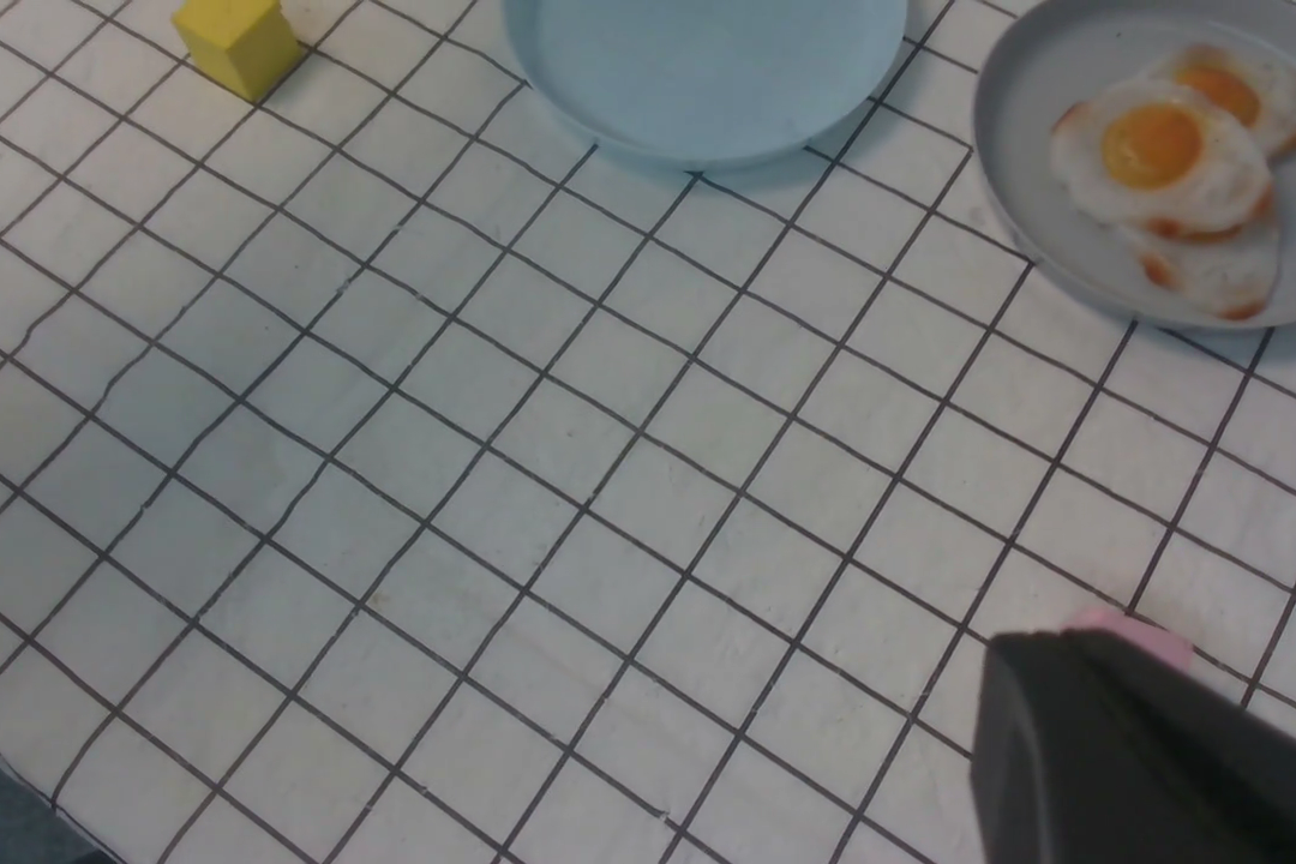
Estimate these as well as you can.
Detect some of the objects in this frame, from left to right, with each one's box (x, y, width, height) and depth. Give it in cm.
- light blue plate: [504, 0, 403, 170]; 51.0 cm
- fried egg: [1049, 78, 224, 161]; 46.5 cm
- fried egg: [1117, 215, 163, 105]; 45.7 cm

